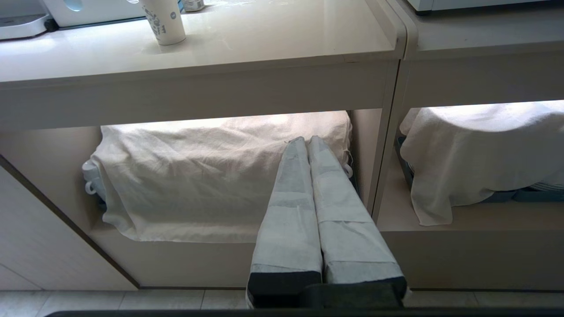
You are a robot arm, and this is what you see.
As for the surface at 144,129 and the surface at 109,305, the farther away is the surface at 109,305.
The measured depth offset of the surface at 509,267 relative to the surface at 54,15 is 0.198 m.
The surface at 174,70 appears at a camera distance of 0.450 m.
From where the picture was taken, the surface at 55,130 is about 0.746 m away.
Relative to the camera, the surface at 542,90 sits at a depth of 0.449 m.
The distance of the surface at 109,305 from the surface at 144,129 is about 0.761 m.
